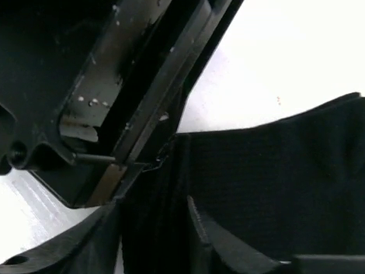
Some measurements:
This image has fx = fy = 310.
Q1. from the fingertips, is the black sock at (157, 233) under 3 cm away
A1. Yes.

